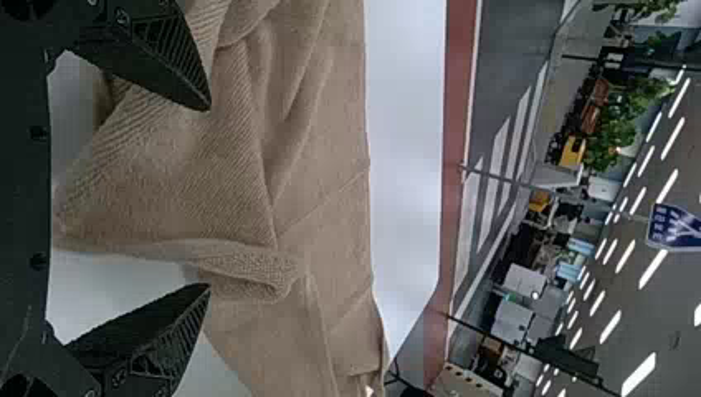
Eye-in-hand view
- estimated depth of the spot at pixel (x=639, y=291): 6.5 m
- the spot at pixel (x=468, y=20) observed depth: 2.6 m
- range to the spot at pixel (x=672, y=48): 5.0 m
- the spot at pixel (x=215, y=252) or the spot at pixel (x=582, y=113) in front: The spot at pixel (x=215, y=252)
- Euclidean distance the spot at pixel (x=639, y=291) to the spot at pixel (x=215, y=252): 8.4 m
- the spot at pixel (x=655, y=288) depth from viewpoint: 5.9 m
